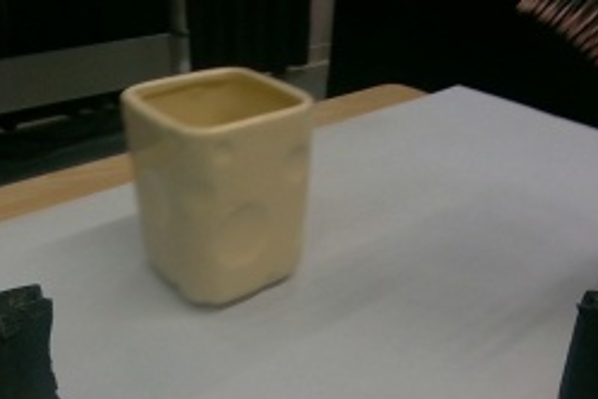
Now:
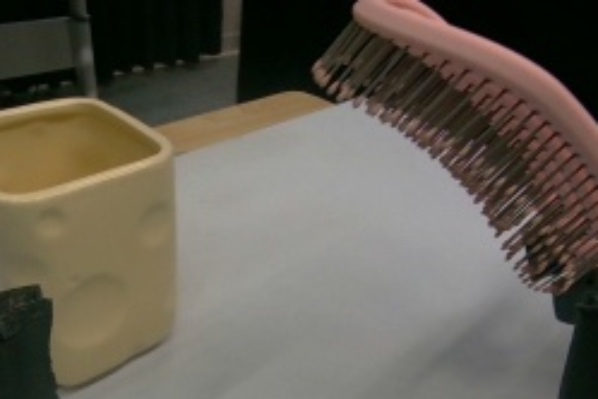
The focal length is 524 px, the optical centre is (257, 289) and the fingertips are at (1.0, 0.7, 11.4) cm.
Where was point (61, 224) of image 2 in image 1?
[230, 154]
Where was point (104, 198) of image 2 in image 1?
[262, 136]
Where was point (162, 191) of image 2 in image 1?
[303, 135]
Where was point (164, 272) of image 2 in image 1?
[298, 210]
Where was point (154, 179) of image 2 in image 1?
[299, 124]
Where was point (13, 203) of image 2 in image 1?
[197, 134]
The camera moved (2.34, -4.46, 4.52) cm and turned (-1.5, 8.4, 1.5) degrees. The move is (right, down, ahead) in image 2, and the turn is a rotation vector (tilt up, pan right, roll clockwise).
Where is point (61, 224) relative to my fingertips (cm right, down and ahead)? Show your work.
Same point in image 1: (230, 154)
Lens distortion: small
With the camera's turn undone = (230, 154) rotated by (1.5, -8.4, -1.5) degrees = (148, 138)
Parallax in x = 148 - 61 = 87 px
Pixels from centre = 148 - 257 = -109 px
Depth = (focal length · move right - pixels from centre · move ahead) / parallax = (524 · 2.34 - (-109) · 4.52) / 87 = (1226.16 - (-492.68)) / 87 = 1718.84 / 87 = 19.8 cm
Right of the camera = (x - centre x) · depth / focal length = (61 - 257) · 19.8 / 524 = -7.4 cm
Down from the camera = (y - centre y) · depth / focal length = (224 - 289) · 19.8 / 524 = -2.5 cm
Offset = (right, down, depth) - fingertips = (-7.4, -2.5, 19.8) - (1.0, 0.7, 11.4) = (-8.4, -3.2, 8.4) cm
Between the fingers? no
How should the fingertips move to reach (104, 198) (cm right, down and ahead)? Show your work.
Same point in image 1: (262, 136)
Lens distortion: small
With the camera's turn undone = (262, 136) rotated by (1.5, -8.4, -1.5) degrees = (180, 120)
Parallax in y = 120 - 198 = -78 px
Pixels from centre = 120 - 289 = -169 px
Depth = (focal length · move down - pixels from centre · move ahead) / parallax = (524 · (-4.46) - (-169) · 4.52) / (-78) = (-2337.04 - (-763.88)) / (-78) = -1573.16 / (-78) = 20.2 cm
Right of the camera = (x - centre x) · depth / focal length = (104 - 257) · 20.2 / 524 = -5.9 cm
Down from the camera = (y - centre y) · depth / focal length = (198 - 289) · 20.2 / 524 = -3.5 cm
Offset = (right, down, depth) - fingertips = (-5.9, -3.5, 20.2) - (1.0, 0.7, 11.4) = (-6.9, -4.2, 8.8) cm
Between the fingers? no
